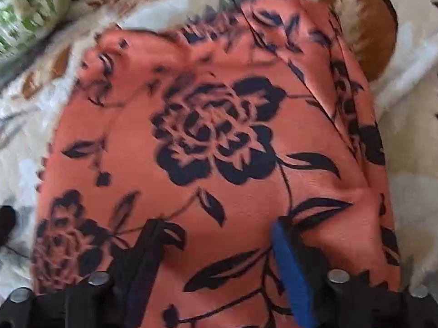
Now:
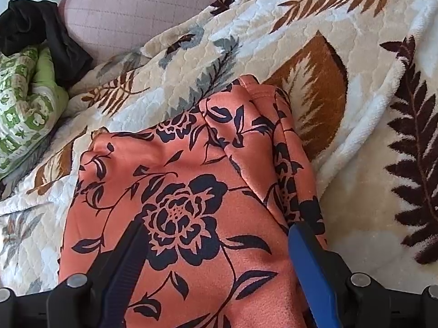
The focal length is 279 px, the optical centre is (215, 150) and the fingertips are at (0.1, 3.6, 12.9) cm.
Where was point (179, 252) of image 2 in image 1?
[214, 165]
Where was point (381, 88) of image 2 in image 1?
[434, 38]
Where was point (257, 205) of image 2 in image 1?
[324, 120]
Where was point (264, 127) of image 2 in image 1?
[320, 40]
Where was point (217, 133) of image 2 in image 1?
[264, 38]
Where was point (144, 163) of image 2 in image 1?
[165, 63]
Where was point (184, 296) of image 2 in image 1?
[221, 223]
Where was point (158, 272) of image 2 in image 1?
[180, 187]
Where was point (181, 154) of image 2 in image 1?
[213, 58]
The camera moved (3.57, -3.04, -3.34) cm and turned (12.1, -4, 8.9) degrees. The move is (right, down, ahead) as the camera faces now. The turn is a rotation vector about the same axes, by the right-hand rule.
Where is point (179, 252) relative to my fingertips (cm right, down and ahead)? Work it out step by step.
Same point in image 1: (214, 165)
Lens distortion: small
Corrected for the turn = (214, 165) rotated by (-12.1, 4, -8.9) degrees = (241, 224)
Parallax in x = 241 - 179 = 62 px
Pixels from centre = 241 - 215 = 26 px
Depth = (focal length * move right - pixels from centre * move ahead) / parallax = (279 * 3.57 - 26 * (-3.34)) / 62 = (996.03 - (-86.84)) / 62 = 1082.87 / 62 = 17.5 cm
Right of the camera ≈ -2.4 cm
Down from the camera ≈ 6.7 cm
From the fingertips = (right, down, depth) - fingertips = (-2.4, 6.7, 17.5) - (0.1, 3.6, 12.9) = (-2.5, 3.1, 4.6) cm
Would the fingertips close on that exact spot? no
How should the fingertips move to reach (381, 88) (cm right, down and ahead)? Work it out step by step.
Same point in image 1: (434, 38)
Lens distortion: too large to triangulate
Estimated depth ≈ 19.6 cm
Right of the camera ≈ 13.6 cm
Down from the camera ≈ -5.2 cm
From the fingertips = (right, down, depth) - fingertips = (13.6, -5.2, 19.6) - (0.1, 3.6, 12.9) = (13.5, -8.8, 6.7) cm
Would the fingertips close on that exact spot? no
